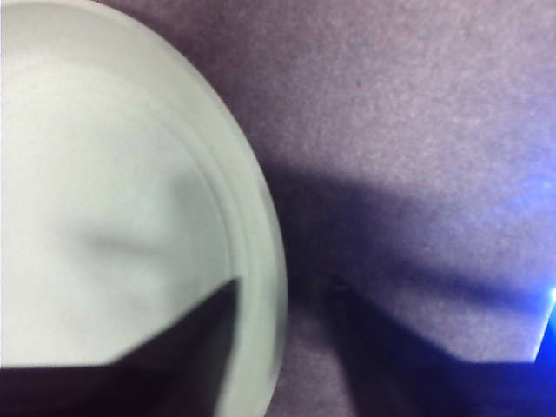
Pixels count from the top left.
Operator: Quick one: in the hand's frame, is the cream-white round plate at pixel (137, 204) up or down from the tool line, and how far, in meters?
Robot: Roughly 0.022 m up.
Operator: Along the gripper's pointing direction, would the cream-white round plate at pixel (137, 204) lie beyond a 0.06 m advance?
Robot: no
Operator: The cream-white round plate at pixel (137, 204), relative to the gripper: left side or right side?
Robot: Looks like left.
